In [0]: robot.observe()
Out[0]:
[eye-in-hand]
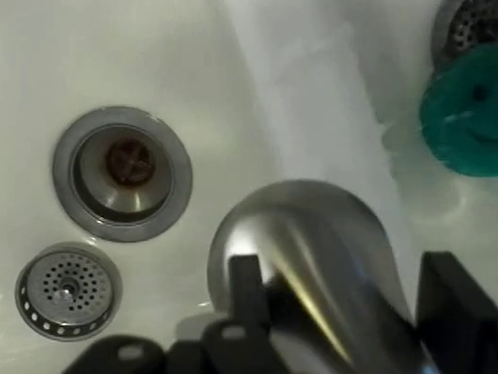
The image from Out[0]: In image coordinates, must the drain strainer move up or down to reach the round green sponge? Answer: Up
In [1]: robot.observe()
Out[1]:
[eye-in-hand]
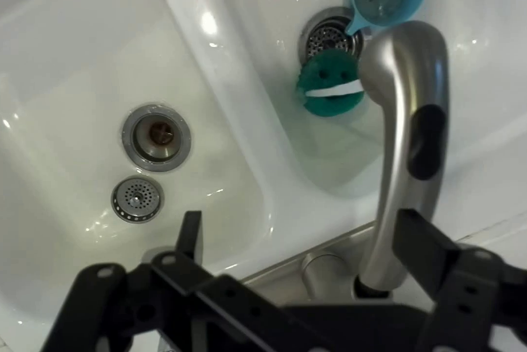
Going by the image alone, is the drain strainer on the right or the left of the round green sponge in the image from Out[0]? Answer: Left
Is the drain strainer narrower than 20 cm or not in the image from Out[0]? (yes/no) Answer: Yes
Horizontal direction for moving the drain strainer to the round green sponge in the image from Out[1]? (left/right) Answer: Right
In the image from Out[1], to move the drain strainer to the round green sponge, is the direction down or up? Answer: Up
